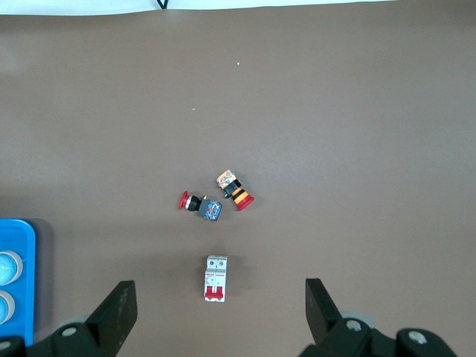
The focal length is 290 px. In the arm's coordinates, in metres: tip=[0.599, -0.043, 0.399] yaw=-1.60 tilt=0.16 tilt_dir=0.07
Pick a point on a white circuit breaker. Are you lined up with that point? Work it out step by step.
White circuit breaker: pixel (216, 273)
Where the gripper would land: (235, 217)
Offset right in the picture ≈ -0.035 m
Offset up in the picture ≈ -0.090 m
Picture right, in the arm's axes = (cos(yaw), sin(yaw)) = (cos(-1.60), sin(-1.60)) = (-0.029, -1.000)
Picture up, in the arm's axes = (-sin(yaw), cos(yaw)) = (1.000, -0.029)
Move = offset right · picture right + offset up · picture up = -0.035 · (-0.029, -1.000) + (-0.090) · (1.000, -0.029) = (-0.089, 0.038) m
Target = tip + move = (0.599, -0.043) + (-0.089, 0.038) = (0.510, -0.005) m
Length of the move = √((-0.089)² + 0.038²) = 0.097 m
Lined up (within 0.02 m)? 0.097 ≥ 0.02, so no
